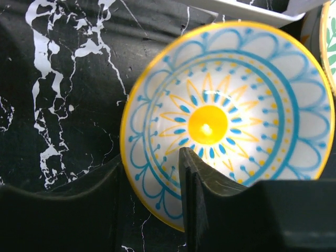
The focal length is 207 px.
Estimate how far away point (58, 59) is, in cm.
14.5
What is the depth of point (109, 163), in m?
0.107
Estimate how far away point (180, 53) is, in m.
0.111
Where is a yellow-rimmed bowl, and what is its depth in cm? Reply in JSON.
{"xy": [225, 79], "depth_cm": 13.8}
